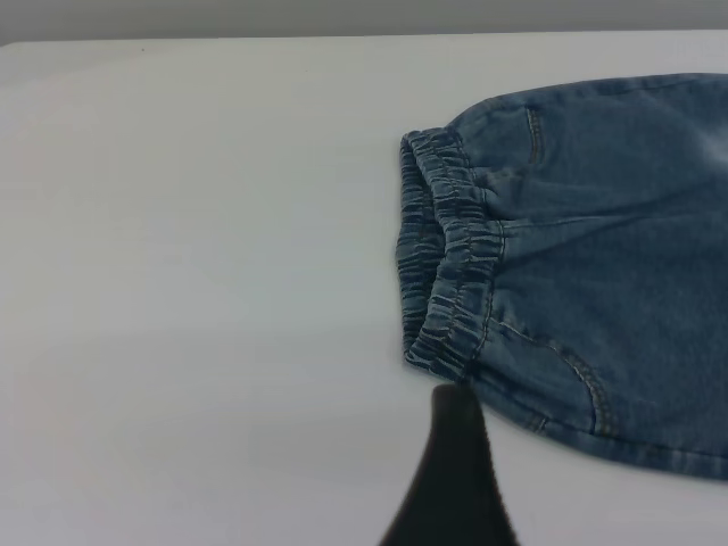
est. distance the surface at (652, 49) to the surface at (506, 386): 0.426 metres.
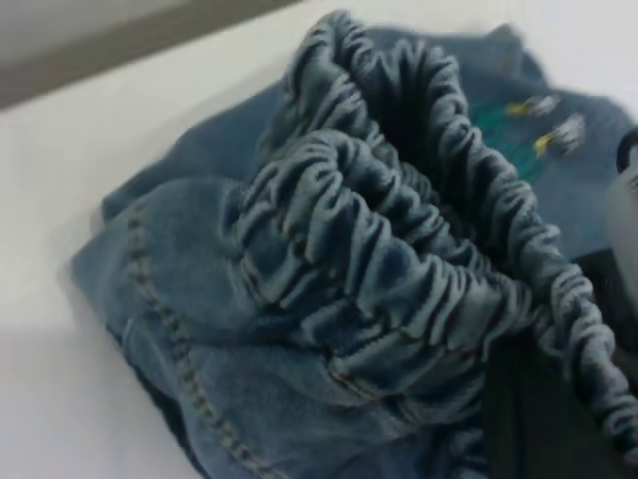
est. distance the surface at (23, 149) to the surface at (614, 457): 0.267 metres.
